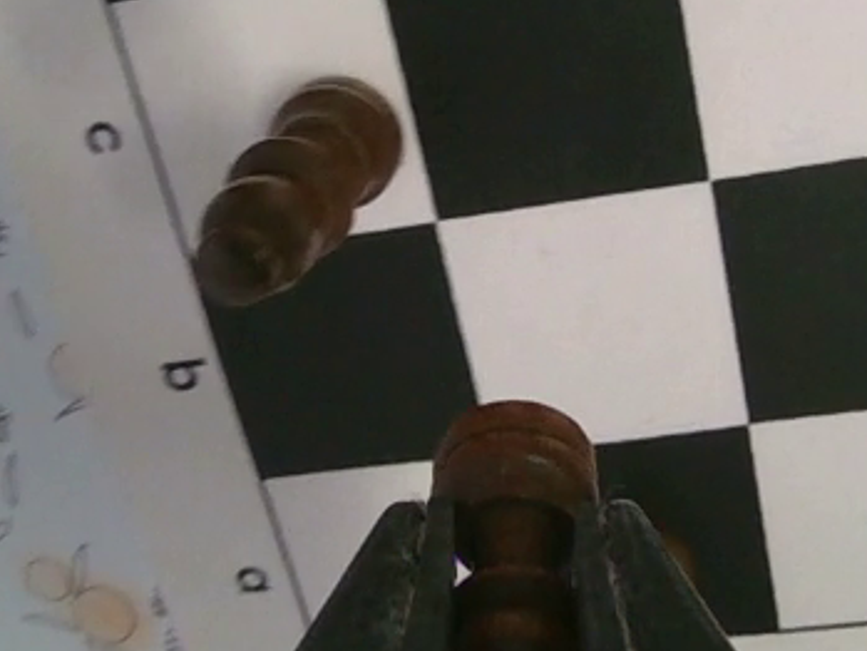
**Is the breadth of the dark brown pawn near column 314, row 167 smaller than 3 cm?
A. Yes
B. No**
A.

